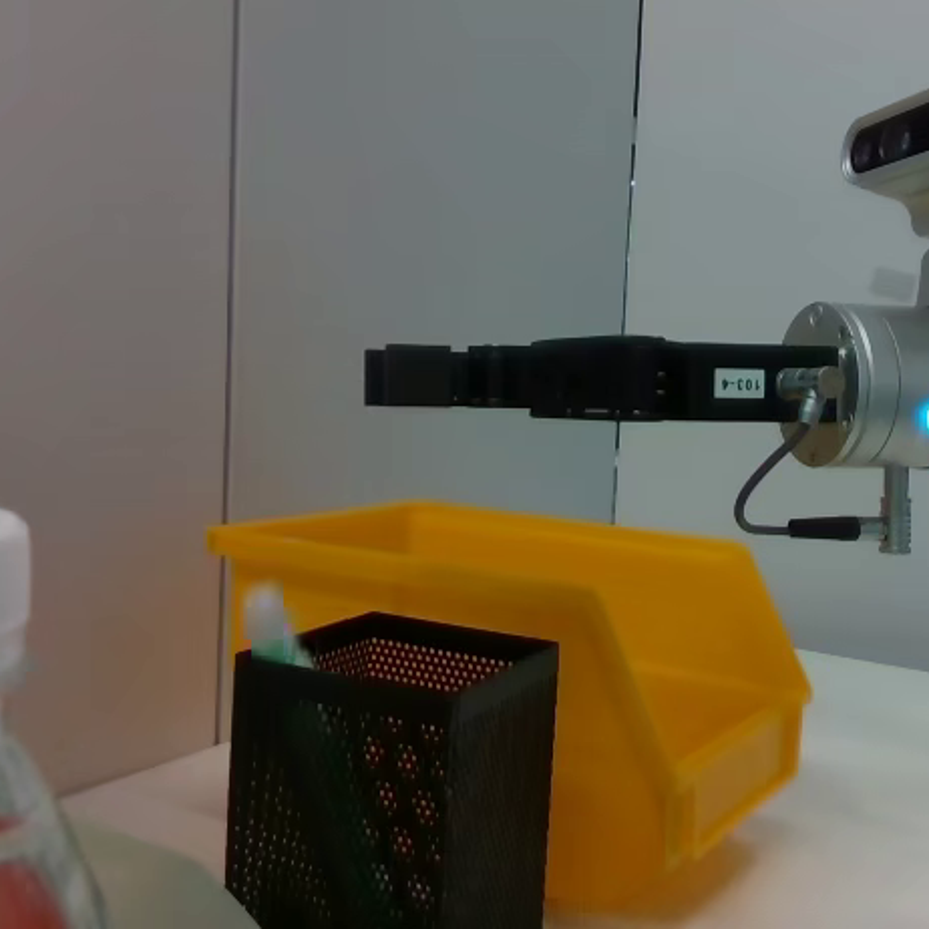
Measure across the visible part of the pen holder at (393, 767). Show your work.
True span ≈ 9.6 cm
Opposite edges: (232, 767), (550, 781)
Span in the image = √((550 − 232)² + (781 − 767)²) = 318 px
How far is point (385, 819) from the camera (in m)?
0.33
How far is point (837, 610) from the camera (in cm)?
91.9
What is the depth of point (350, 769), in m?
0.34
